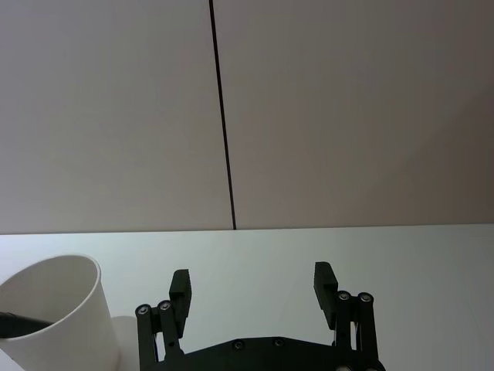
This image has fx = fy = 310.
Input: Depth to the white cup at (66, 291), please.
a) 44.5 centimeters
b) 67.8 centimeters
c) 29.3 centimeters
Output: c
